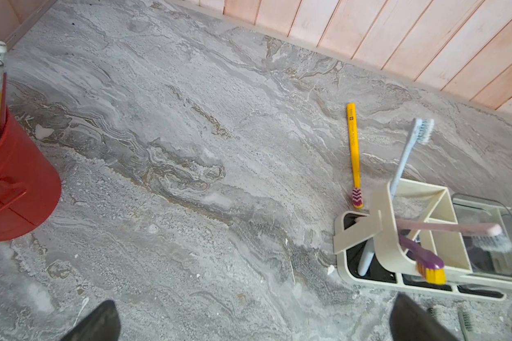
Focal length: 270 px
* **the yellow brush near <350, 107> camera range (millimeters):** 459
* **the yellow brush near <350, 107> left/right of gripper:** right
